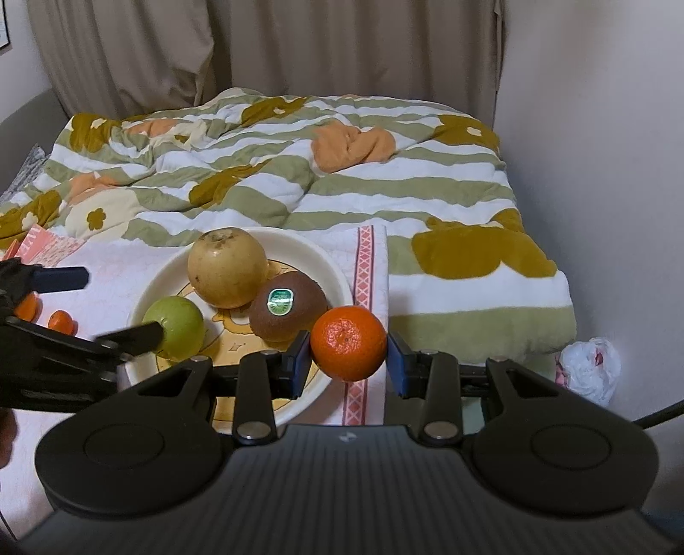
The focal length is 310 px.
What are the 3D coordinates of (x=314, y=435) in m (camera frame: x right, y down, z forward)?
(-0.006, 0.034, 0.056)

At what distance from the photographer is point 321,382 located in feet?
0.657

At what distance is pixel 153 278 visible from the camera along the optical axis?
26.6 centimetres

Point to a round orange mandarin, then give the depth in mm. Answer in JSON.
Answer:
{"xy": [349, 344], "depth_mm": 126}

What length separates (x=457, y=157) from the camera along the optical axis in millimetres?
752

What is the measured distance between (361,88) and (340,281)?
1.180 metres

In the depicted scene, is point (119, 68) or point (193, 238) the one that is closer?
point (193, 238)

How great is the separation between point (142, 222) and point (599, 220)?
1.043 meters

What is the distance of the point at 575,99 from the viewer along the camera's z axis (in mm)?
529

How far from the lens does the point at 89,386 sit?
9.7cm

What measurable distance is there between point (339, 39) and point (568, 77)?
2.814 ft

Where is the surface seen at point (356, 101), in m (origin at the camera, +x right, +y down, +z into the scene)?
(0.039, -0.577, 1.045)

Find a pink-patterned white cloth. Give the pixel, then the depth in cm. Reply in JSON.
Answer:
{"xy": [368, 265], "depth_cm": 31.0}

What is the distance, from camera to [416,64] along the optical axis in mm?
1088

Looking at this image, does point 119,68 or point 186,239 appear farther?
point 119,68

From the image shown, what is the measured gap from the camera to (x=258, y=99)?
43.25 inches

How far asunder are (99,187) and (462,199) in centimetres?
102.9

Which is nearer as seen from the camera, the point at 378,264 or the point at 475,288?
the point at 378,264

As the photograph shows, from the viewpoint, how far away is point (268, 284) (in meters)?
0.243
